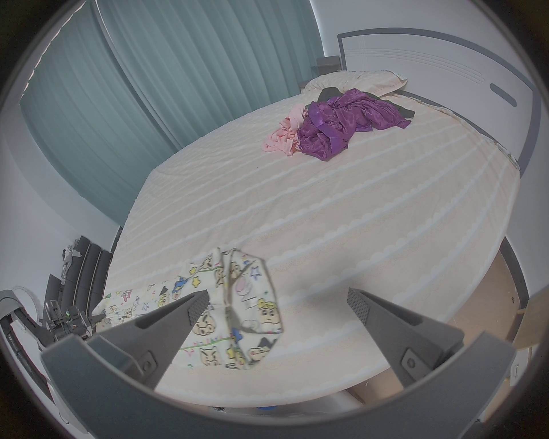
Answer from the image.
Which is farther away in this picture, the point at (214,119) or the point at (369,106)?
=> The point at (214,119)
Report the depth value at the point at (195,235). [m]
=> 0.39 metres
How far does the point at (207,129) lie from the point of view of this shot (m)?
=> 1.26 metres
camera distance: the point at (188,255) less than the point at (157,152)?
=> Yes
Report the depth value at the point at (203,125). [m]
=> 1.22 metres
